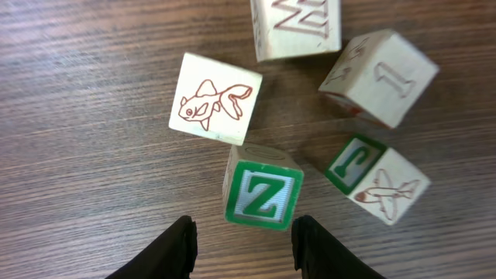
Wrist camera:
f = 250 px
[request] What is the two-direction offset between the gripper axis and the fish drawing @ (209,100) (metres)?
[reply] left: 0.014 metres, then up: 0.043 metres
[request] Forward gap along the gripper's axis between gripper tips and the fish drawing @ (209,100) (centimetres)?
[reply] roughly 2.2 centimetres
